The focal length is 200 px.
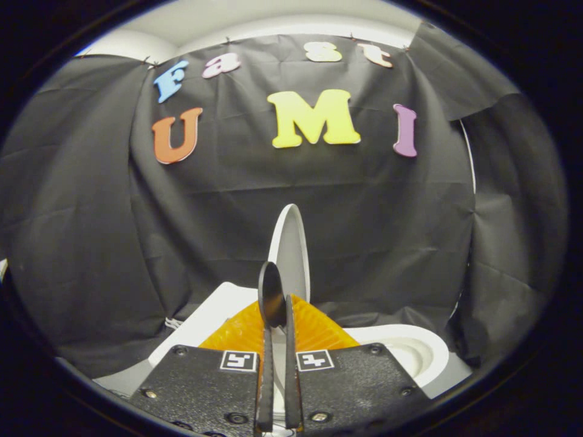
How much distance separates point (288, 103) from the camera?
2.672ft

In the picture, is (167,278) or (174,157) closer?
(174,157)

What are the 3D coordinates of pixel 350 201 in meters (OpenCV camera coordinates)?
(0.292, -0.095, 0.933)

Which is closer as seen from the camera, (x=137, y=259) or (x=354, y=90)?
(x=354, y=90)

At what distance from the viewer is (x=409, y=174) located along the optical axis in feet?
2.842

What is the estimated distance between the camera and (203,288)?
1125 millimetres

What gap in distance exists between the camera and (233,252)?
3.399 ft

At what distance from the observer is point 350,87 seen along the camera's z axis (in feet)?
2.509

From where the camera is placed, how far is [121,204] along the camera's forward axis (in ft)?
2.630

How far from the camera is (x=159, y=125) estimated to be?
0.837 meters

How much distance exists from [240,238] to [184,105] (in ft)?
3.157

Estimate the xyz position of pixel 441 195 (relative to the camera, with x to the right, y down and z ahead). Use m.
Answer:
(0.834, -0.151, 0.839)

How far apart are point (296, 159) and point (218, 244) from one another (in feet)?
2.184

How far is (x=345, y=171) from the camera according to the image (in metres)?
0.896

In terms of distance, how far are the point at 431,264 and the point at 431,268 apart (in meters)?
0.026

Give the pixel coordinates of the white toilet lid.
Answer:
[293,252]

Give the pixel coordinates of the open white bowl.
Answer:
[415,352]

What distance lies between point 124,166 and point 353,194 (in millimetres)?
1294
